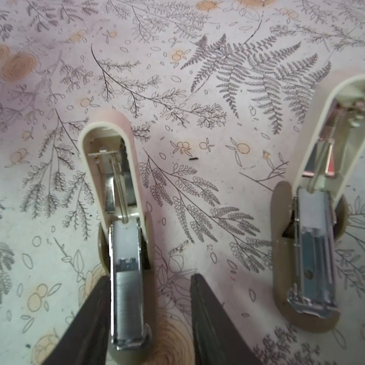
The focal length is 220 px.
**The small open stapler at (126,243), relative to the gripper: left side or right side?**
Hmm, left.

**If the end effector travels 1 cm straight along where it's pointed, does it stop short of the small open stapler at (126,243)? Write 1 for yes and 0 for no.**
1

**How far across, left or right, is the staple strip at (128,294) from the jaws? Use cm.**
Just about 1 cm left.

